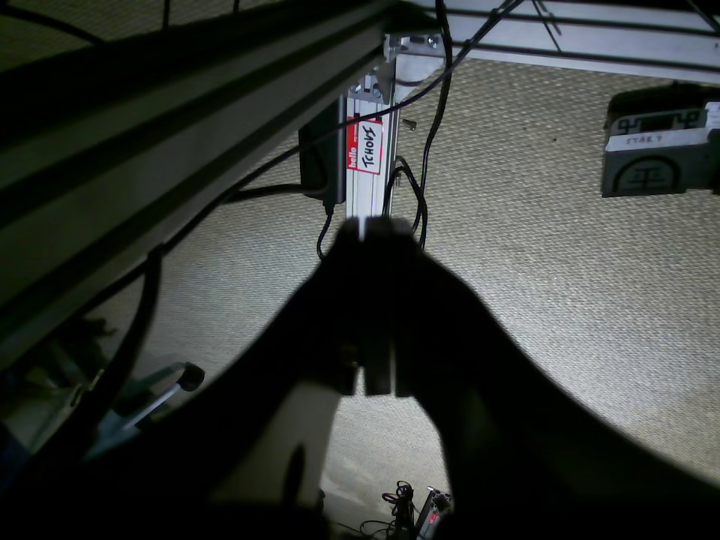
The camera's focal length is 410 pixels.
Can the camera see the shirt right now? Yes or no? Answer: no
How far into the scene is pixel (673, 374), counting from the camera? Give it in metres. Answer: 0.698
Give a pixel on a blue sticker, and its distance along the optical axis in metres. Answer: can't see any blue sticker
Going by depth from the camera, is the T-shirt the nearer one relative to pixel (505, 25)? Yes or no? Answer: can't see any T-shirt
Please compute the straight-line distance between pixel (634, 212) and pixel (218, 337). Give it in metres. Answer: 1.010
